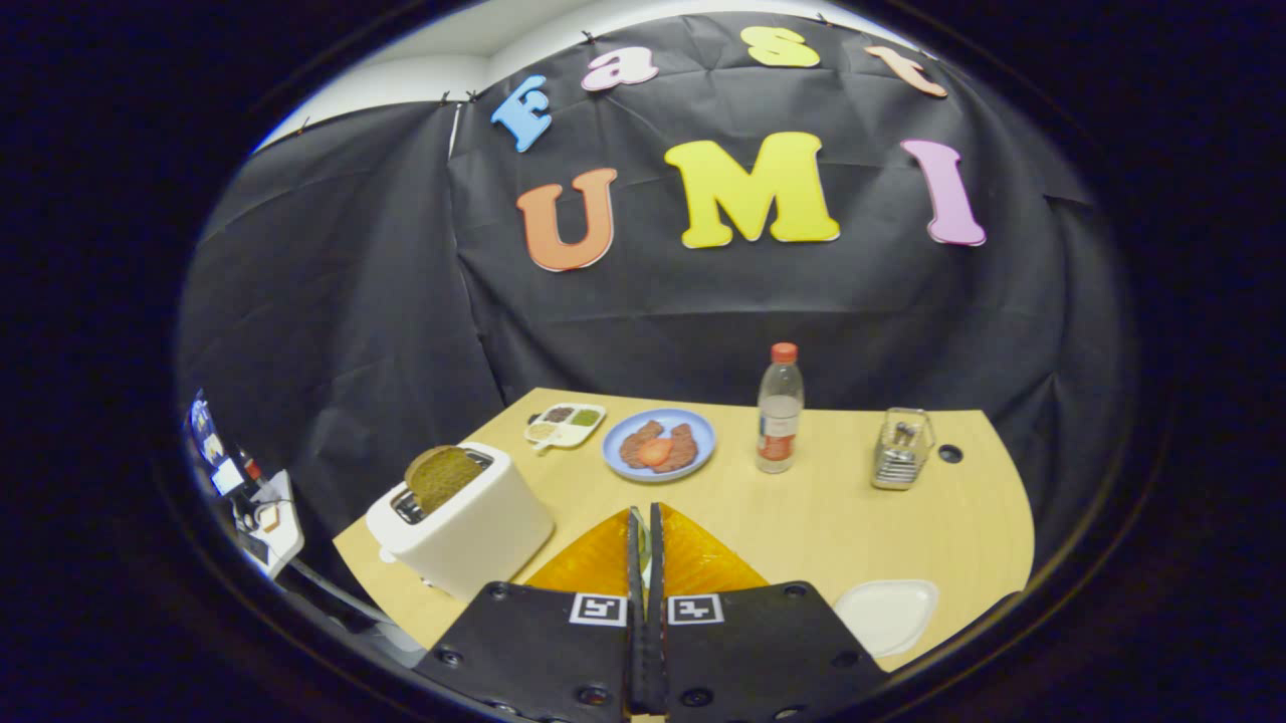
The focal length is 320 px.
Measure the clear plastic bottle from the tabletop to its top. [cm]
23.0 cm.

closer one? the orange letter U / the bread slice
The bread slice.

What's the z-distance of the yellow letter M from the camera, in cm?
54.5 cm.

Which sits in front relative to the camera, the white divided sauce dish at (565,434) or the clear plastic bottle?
The clear plastic bottle.

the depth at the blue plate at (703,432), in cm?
58.9 cm.

